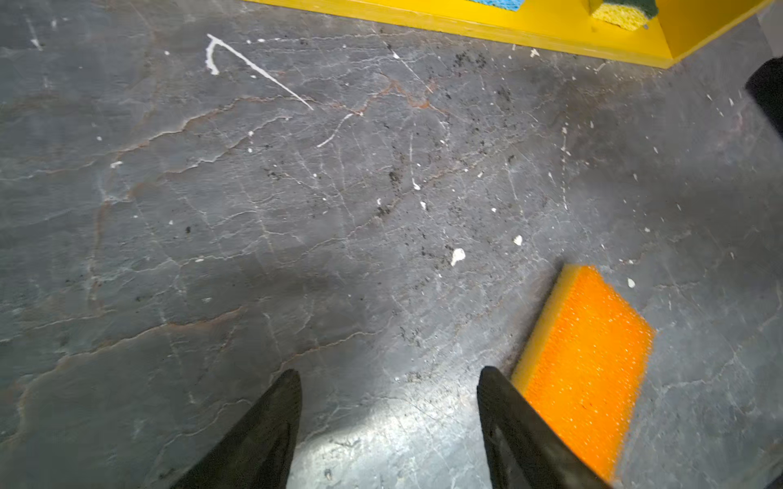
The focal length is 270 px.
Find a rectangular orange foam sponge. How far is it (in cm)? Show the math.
Location: (577, 375)
Edge pixels: (523, 352), (639, 386)
Size in the image = sqrt((639 - 523)**2 + (386 - 352)**2) = 121 px
Physical size ~ 7.8 cm
Depth = focal length * physical size / size in the image = 270 * 7.8 / 121 = 17.4 cm
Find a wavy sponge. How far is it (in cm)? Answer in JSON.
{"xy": [632, 17], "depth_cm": 26.9}
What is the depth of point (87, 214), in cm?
12.7
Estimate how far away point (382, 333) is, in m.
0.156
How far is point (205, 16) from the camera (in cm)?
16.3
